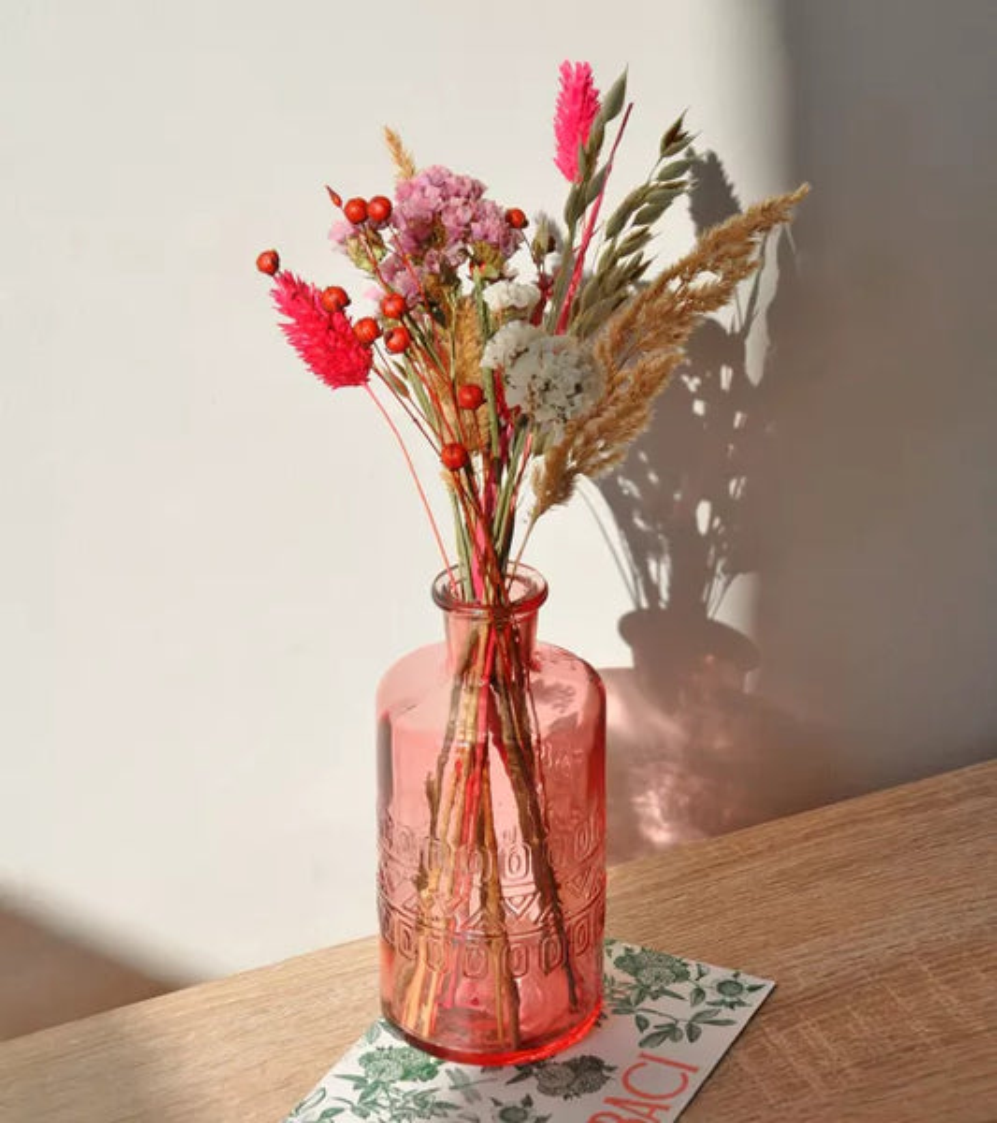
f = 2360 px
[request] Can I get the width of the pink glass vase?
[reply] The width of the pink glass vase is 64 mm.
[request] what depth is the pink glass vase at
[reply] The camera is separated from the pink glass vase by 669 mm.
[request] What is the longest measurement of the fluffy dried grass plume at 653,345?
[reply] Based on the photo, the length of the fluffy dried grass plume at 653,345 is estimated at 117 mm.
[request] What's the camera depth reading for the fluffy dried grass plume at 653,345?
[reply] The camera is separated from the fluffy dried grass plume at 653,345 by 653 mm.
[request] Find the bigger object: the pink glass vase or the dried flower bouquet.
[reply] Comparing the real dimensions of the pink glass vase and the dried flower bouquet, the bigger is the dried flower bouquet.
